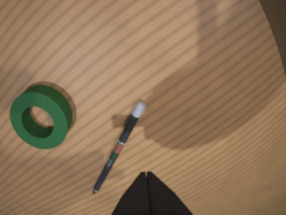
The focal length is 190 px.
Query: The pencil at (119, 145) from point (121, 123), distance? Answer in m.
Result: 0.020 m.
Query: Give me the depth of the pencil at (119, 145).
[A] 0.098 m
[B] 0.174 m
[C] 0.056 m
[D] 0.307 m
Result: [B]
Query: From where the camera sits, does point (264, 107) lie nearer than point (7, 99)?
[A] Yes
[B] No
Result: [B]
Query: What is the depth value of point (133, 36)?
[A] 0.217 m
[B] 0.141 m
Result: [B]
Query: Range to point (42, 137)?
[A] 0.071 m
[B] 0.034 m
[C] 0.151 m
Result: [C]
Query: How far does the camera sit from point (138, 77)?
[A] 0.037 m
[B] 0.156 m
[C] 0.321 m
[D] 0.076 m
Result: [B]
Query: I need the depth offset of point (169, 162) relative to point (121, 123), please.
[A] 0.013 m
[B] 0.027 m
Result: [B]
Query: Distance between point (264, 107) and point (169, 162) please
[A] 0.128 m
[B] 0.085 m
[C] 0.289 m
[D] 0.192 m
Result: [A]
